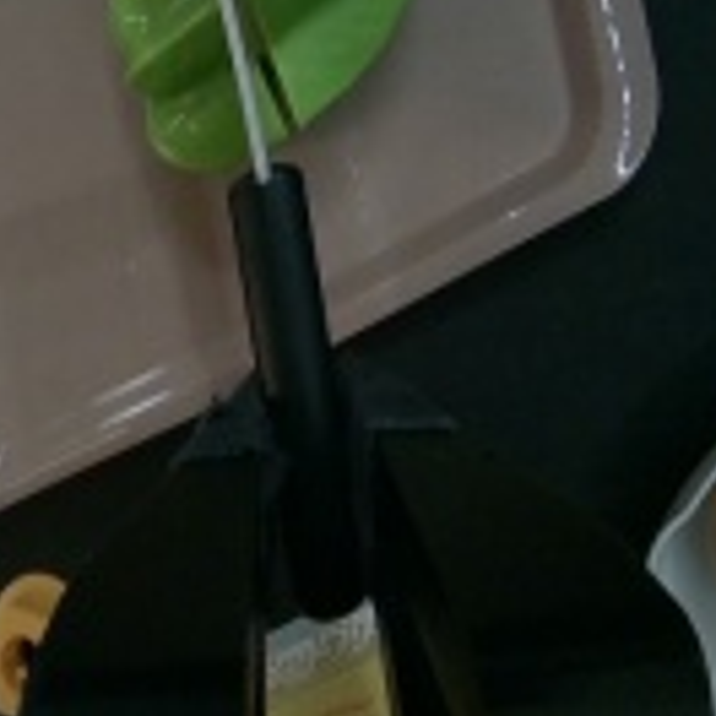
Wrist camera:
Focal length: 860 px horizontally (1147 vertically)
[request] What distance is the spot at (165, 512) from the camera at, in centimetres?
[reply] About 9.7 centimetres
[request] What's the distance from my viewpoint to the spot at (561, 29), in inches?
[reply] About 8.4 inches
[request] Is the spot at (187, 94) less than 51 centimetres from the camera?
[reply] Yes
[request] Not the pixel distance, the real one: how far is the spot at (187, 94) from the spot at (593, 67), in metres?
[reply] About 0.099 metres
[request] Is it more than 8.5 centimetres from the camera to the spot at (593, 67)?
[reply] Yes
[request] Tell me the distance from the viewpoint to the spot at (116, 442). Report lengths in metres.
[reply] About 0.229 metres
